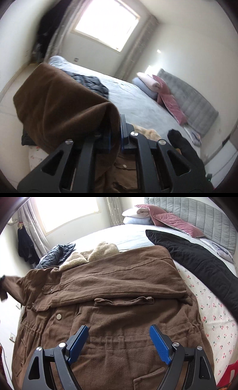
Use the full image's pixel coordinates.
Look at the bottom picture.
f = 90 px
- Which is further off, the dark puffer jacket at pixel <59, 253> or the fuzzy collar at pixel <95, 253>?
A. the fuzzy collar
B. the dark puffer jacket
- B.
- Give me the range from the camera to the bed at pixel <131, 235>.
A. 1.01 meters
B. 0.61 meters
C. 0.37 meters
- B.
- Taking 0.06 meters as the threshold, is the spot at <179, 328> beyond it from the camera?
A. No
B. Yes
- B.
